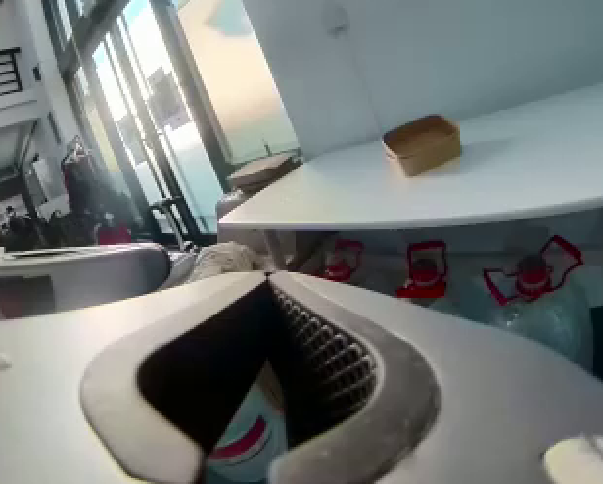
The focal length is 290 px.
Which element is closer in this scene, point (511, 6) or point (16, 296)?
point (16, 296)

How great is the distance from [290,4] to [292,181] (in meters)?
0.744

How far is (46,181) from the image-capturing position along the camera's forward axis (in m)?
3.815

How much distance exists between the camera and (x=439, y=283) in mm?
763

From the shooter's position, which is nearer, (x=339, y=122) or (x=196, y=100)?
(x=339, y=122)

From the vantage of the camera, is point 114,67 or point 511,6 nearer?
point 511,6

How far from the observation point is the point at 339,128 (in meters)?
1.175

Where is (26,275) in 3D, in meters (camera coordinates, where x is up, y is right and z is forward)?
(-0.025, -0.120, 0.107)

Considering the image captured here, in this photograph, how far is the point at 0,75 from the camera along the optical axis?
2.913m

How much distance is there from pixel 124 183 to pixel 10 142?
4169mm

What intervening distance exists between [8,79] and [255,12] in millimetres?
5308

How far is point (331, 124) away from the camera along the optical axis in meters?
1.179

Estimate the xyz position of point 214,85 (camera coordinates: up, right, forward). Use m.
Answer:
(1.074, -0.617, 1.805)

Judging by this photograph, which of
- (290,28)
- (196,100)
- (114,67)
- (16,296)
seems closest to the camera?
(16,296)

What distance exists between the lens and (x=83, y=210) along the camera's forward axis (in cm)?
291.5

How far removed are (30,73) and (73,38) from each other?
1.906m

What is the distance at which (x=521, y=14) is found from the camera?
0.626 metres

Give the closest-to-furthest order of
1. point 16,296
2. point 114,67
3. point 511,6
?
point 16,296 < point 511,6 < point 114,67

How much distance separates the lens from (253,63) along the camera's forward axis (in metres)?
1.544

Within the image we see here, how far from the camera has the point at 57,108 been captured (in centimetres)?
300.0

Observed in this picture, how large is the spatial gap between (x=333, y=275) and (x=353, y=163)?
1.175 feet

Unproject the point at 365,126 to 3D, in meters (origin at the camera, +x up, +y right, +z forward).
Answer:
(0.450, 0.266, 1.117)

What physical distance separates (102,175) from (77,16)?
1.945 meters
